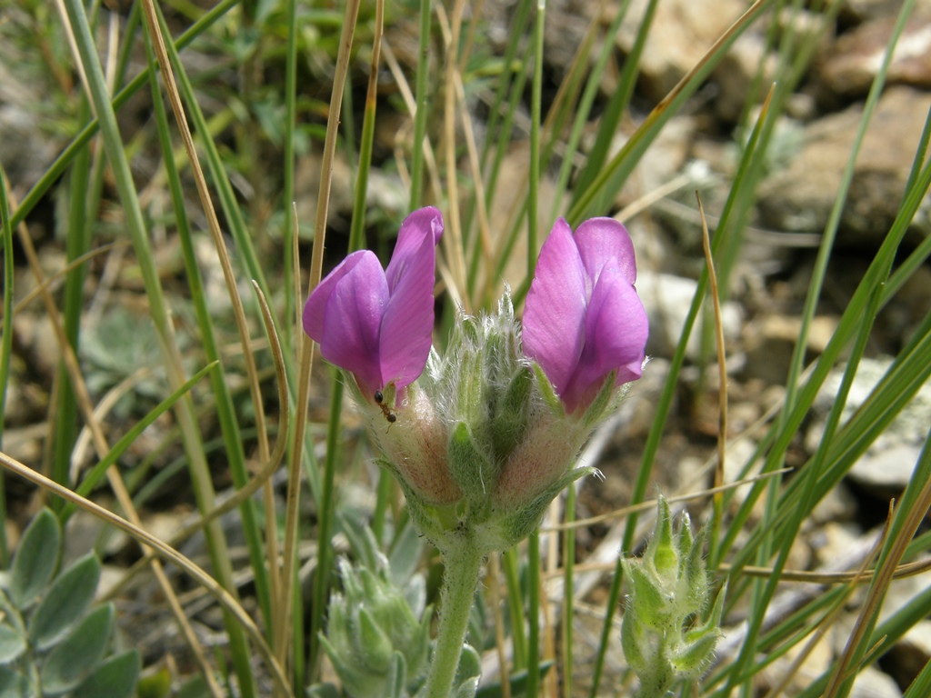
What's the grasp width for the pink petal at <555, 308>? Roughly 0.6 cm.
Tell me how wide the purple flower at <585, 311> is. Roughly 1.2 cm.
Say which is more distant from the camera: the green grass blade at <211, 353> or the green sepal at <525, 513>. The green grass blade.
Nearer to camera: the blade of grass at <129, 439>, or the pink petal at <555, 308>? The pink petal.
